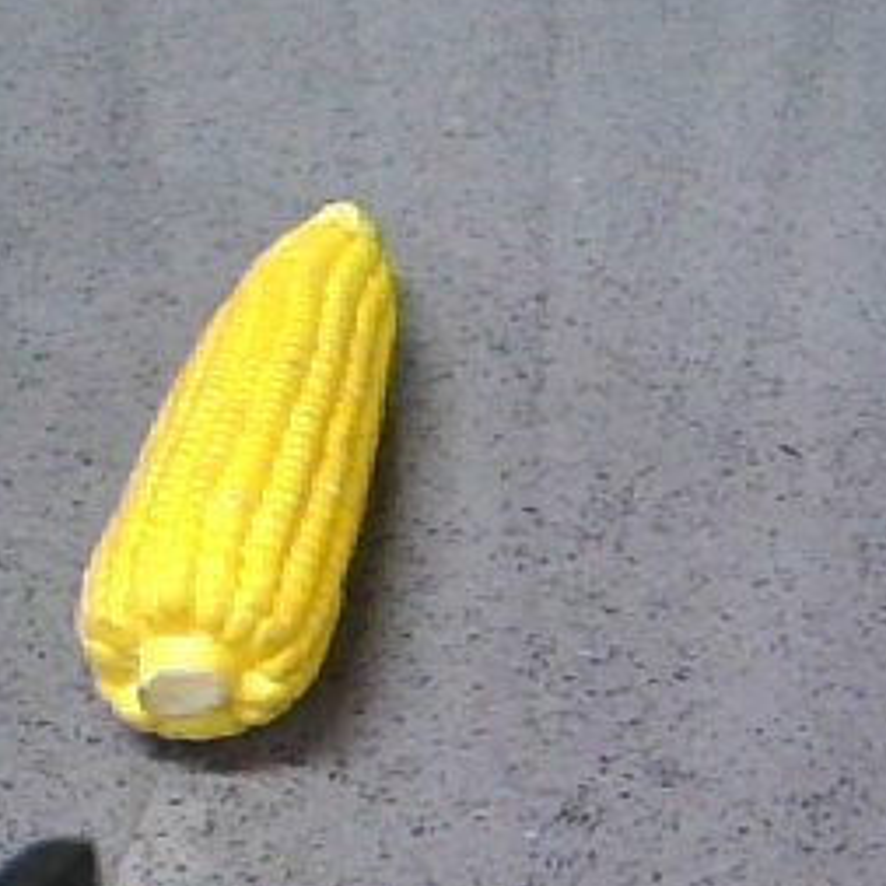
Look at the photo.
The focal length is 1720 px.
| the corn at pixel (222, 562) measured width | 47 mm |
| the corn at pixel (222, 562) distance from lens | 328 mm |
